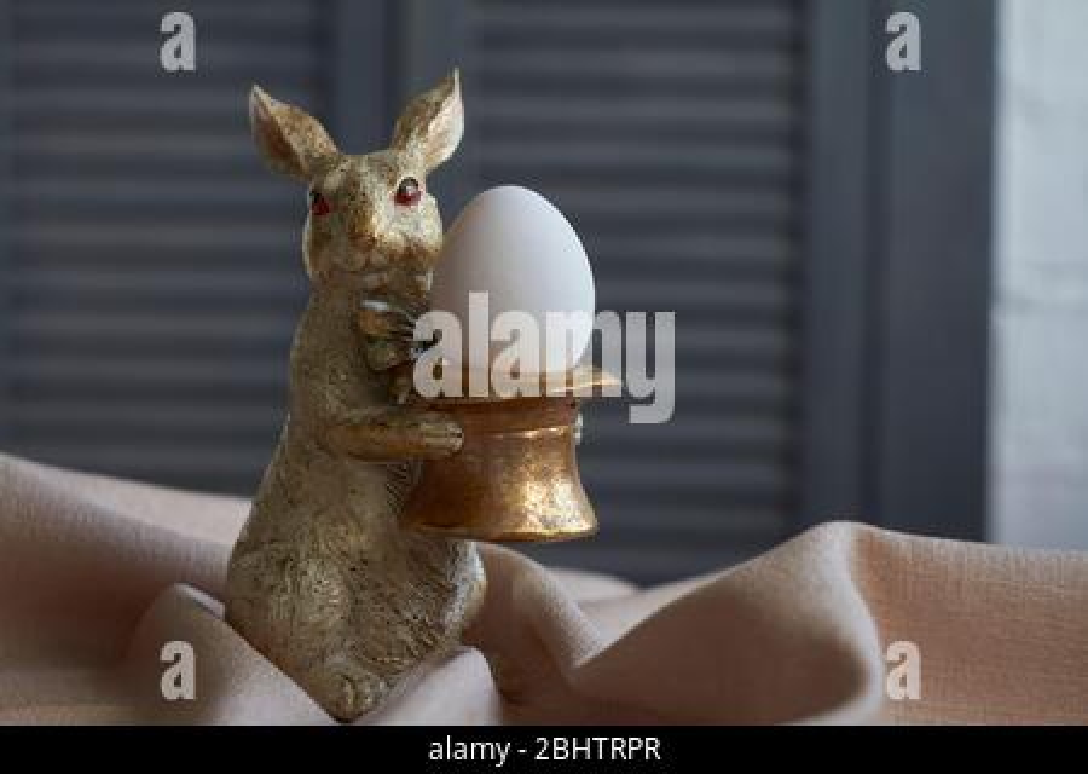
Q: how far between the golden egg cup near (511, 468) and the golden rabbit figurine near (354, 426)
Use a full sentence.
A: The Euclidean distance from the golden egg cup near (511, 468) to the golden rabbit figurine near (354, 426) measures 5 centimeters.
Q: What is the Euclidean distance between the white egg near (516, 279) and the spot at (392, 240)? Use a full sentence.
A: The segment joining the white egg near (516, 279) and the spot at (392, 240) has a length of 5 centimeters.
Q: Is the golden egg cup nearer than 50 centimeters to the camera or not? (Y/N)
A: N
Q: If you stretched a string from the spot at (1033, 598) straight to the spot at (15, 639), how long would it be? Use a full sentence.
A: The Euclidean distance from the spot at (1033, 598) to the spot at (15, 639) measures 32 centimeters.
